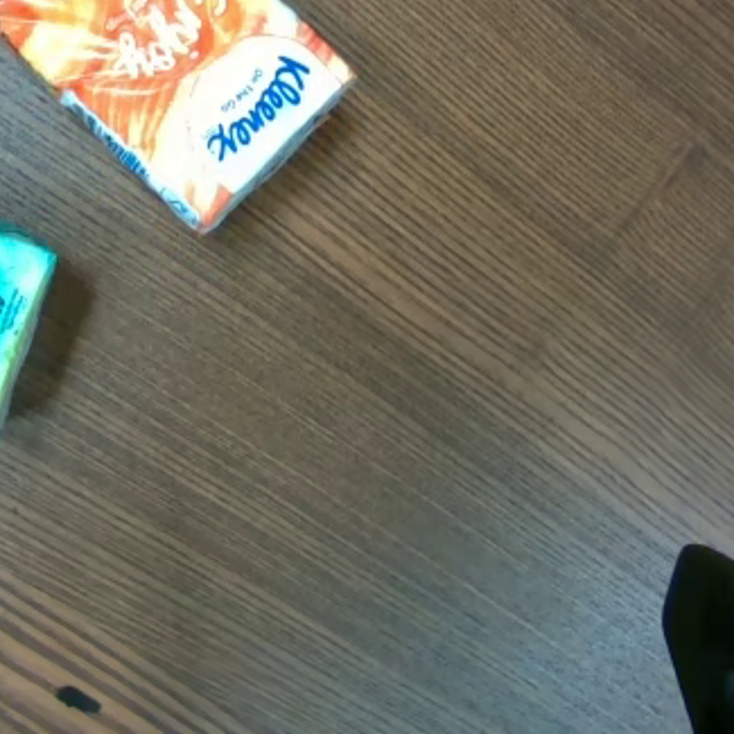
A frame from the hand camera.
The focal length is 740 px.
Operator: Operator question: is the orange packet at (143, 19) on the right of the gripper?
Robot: no
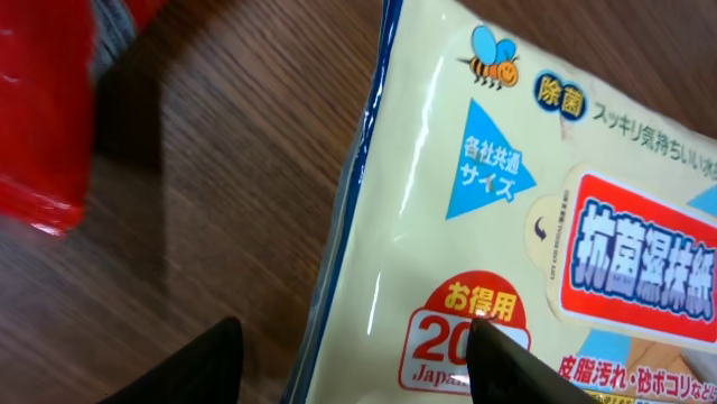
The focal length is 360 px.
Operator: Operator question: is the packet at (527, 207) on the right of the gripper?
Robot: yes
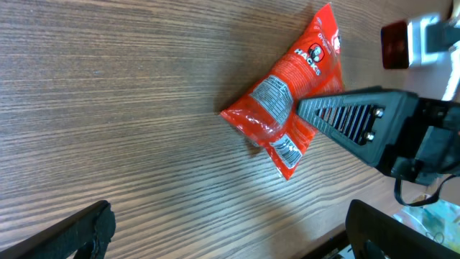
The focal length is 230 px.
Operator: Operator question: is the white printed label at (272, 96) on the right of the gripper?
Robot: yes
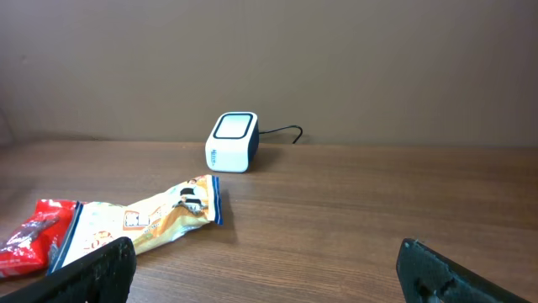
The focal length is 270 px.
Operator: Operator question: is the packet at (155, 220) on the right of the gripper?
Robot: no
